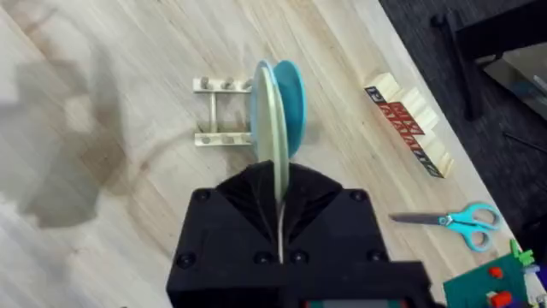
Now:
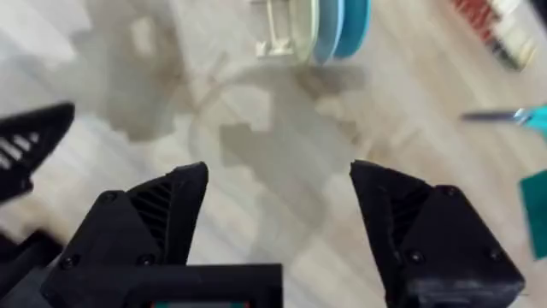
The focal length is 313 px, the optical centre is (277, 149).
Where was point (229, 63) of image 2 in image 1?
[166, 149]
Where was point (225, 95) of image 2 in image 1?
[157, 180]
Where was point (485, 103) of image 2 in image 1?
[413, 204]
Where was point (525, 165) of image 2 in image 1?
[448, 266]
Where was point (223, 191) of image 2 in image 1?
[142, 285]
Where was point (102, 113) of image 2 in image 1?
[8, 191]
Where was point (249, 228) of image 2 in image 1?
out of view
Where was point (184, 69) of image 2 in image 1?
[115, 151]
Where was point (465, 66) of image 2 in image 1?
[394, 169]
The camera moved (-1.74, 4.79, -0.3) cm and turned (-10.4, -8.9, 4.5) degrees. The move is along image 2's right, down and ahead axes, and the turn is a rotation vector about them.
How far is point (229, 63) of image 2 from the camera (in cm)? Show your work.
In image 1: (166, 149)
Lens distortion: small
With the camera's turn undone = (166, 149) rotated by (10.4, 8.9, -4.5) degrees = (215, 99)
Parallax in y = 99 − 63 = 36 px
Pixels from centre = 99 − 149 = -50 px
Depth = (focal length × move down − pixels from centre × move ahead) ÷ parallax = (313 × 4.79 − (-50) × (-0.3)) ÷ 36 = (1499.27 − 15) ÷ 36 = 1484.27 ÷ 36 = 41.2 cm
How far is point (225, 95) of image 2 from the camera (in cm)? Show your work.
In image 1: (157, 180)
Lens distortion: small
With the camera's turn undone = (157, 180) rotated by (10.4, 8.9, -4.5) degrees = (211, 130)
Parallax in y = 130 − 95 = 35 px
Pixels from centre = 130 − 149 = -19 px
Depth = (focal length × move down − pixels from centre × move ahead) ÷ parallax = (313 × 4.79 − (-19) × (-0.3)) ÷ 35 = (1499.27 − 5.7) ÷ 35 = 1493.57 ÷ 35 = 42.7 cm
